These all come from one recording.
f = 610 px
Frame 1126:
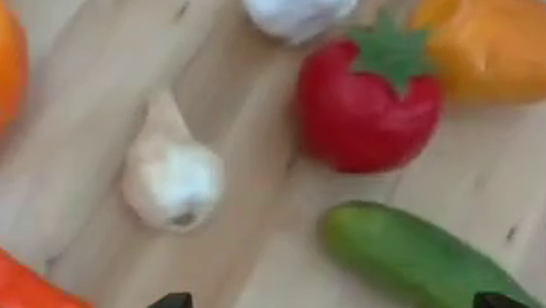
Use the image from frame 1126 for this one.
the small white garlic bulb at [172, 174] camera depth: 247 millimetres.
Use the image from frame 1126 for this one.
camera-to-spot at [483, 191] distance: 341 millimetres.
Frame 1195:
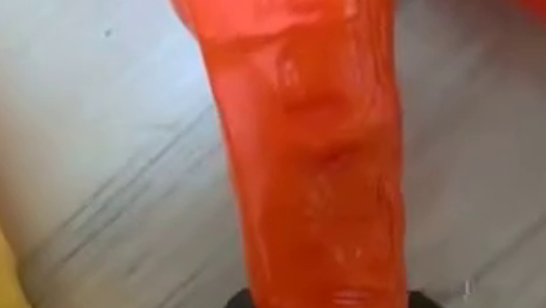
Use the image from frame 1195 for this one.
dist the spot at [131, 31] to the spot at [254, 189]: 42 millimetres.
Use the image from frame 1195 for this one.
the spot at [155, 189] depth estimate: 109 millimetres.
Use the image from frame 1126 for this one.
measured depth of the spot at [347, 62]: 263 millimetres.
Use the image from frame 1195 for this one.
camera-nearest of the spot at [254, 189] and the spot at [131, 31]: The spot at [254, 189].
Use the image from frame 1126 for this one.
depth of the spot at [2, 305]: 231 millimetres.
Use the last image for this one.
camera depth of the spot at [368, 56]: 76 millimetres.
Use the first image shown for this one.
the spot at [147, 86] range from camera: 290 millimetres.
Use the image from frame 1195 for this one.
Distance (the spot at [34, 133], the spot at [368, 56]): 64 millimetres.
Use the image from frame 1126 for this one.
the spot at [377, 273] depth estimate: 284 millimetres.
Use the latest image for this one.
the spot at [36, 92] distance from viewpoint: 108 millimetres.
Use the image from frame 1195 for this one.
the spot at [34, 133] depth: 109 millimetres.
